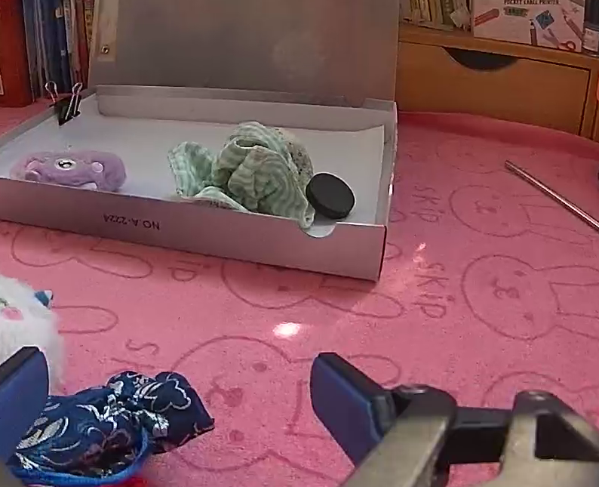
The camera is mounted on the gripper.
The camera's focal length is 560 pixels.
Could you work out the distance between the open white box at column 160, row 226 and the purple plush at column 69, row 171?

Approx. 3.2 inches.

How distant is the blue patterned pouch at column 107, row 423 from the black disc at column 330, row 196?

Approx. 9.3 inches.

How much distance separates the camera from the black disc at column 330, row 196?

Approx. 14.4 inches.

